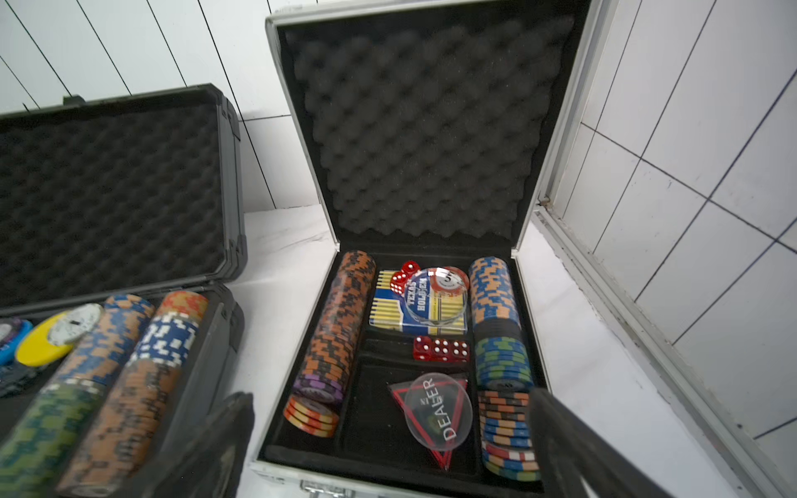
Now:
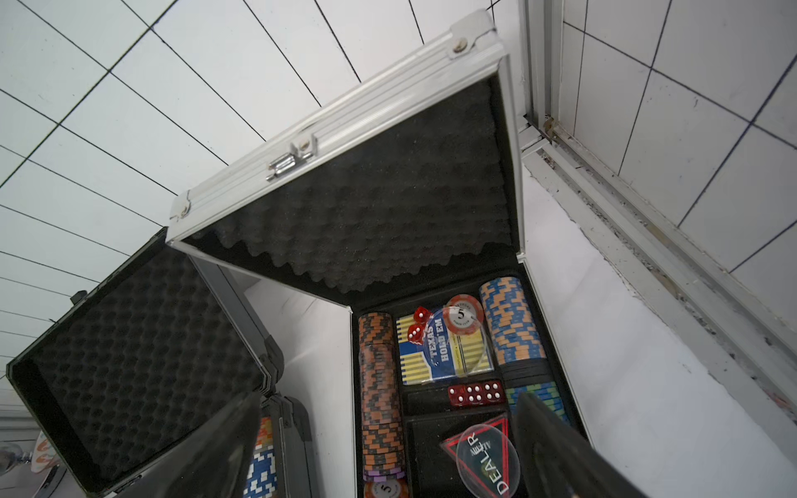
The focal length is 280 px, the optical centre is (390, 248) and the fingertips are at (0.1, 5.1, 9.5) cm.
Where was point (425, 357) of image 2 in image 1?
[400, 304]
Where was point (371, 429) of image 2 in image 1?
[325, 338]
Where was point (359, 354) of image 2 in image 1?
[334, 280]
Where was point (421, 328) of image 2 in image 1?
[407, 276]
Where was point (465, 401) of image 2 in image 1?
[429, 350]
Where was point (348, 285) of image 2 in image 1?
[350, 216]
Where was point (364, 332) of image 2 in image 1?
[347, 263]
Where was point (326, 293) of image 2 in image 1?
[329, 212]
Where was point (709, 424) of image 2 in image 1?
[654, 434]
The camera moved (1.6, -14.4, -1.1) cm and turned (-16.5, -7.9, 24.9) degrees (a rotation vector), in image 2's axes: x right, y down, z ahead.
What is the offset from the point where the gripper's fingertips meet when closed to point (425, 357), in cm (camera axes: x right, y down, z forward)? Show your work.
Same point in image 1: (400, 304)
Lens distortion: small
Corrected for the turn = (400, 304) rotated by (16.5, 7.9, -24.9) degrees = (443, 207)
Parallax in y = 207 − 357 = -150 px
Pixels from centre = 207 − 248 = -41 px
Depth = (focal length × move down − pixels from centre × move ahead) ÷ parallax = (280 × (-14.4) − (-41) × (-1.1)) ÷ (-150) = (-4032 − 45.1) ÷ (-150) = -4077.1 ÷ (-150) = 27.2 cm
Right of the camera ≈ 3.5 cm
Down from the camera ≈ 10.0 cm
Offset = (right, down, depth) − fingertips = (3.5, 10.0, 27.2) − (0.1, 5.1, 9.5) = (3.4, 4.9, 17.7) cm
Would the fingertips close on that exact spot? no
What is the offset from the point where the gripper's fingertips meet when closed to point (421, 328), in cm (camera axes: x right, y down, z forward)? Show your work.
Same point in image 1: (407, 276)
Lens distortion: small
Corrected for the turn = (407, 276) rotated by (16.5, 7.9, -24.9) degrees = (439, 178)
Parallax in y = 178 − 328 = -150 px
Pixels from centre = 178 − 248 = -70 px
Depth = (focal length × move down − pixels from centre × move ahead) ÷ parallax = (280 × (-14.4) − (-70) × (-1.1)) ÷ (-150) = (-4032 − 77) ÷ (-150) = -4109 ÷ (-150) = 27.4 cm
Right of the camera ≈ 3.1 cm
Down from the camera ≈ 7.4 cm
Offset = (right, down, depth) − fingertips = (3.1, 7.4, 27.4) − (0.1, 5.1, 9.5) = (3.0, 2.3, 17.9) cm
Would the fingertips close on that exact spot? no
